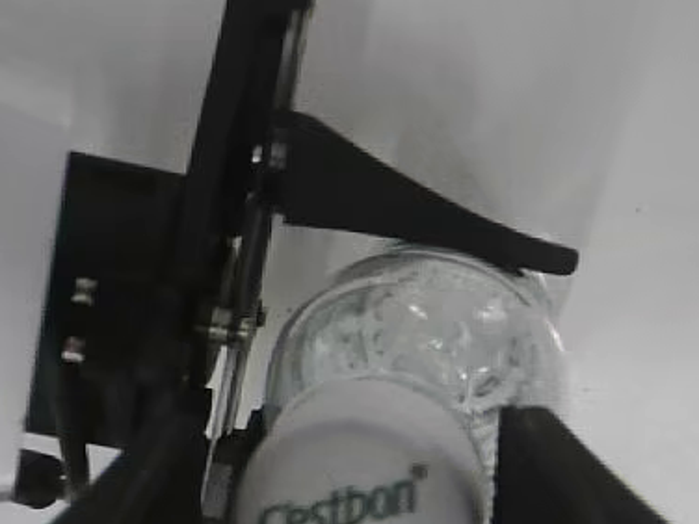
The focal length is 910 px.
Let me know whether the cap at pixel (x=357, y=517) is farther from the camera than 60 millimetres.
yes
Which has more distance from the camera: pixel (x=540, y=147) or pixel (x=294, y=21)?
Looking at pixel (x=294, y=21) and pixel (x=540, y=147), the one further back is pixel (x=540, y=147).
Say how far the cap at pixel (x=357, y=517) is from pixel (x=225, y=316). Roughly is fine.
The straight-line distance between the cap at pixel (x=357, y=517) and pixel (x=225, y=316) is 80 millimetres.
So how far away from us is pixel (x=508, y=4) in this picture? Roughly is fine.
From the viewpoint of this photo, pixel (x=508, y=4) is 264 millimetres away.
